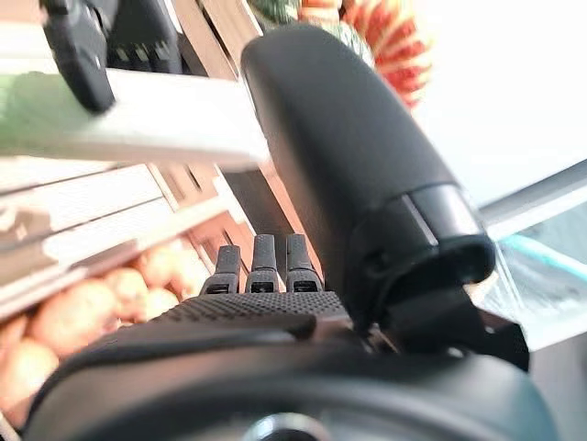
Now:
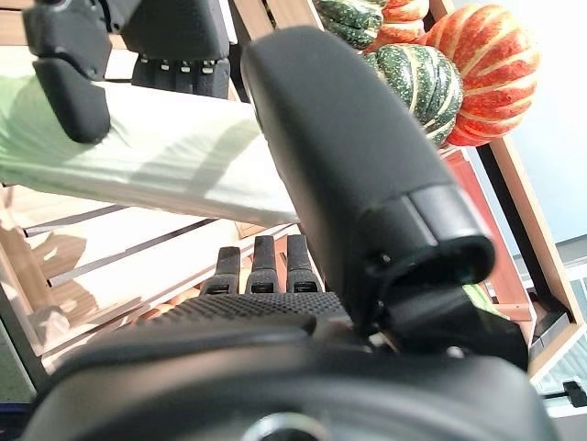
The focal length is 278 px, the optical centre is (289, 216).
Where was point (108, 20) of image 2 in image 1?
moved
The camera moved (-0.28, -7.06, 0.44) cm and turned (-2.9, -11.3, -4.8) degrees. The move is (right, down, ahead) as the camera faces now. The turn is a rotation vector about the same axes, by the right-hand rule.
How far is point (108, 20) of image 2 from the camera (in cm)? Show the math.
Match in image 1: it moved, so can't triangulate
Depth ~ 13.9 cm
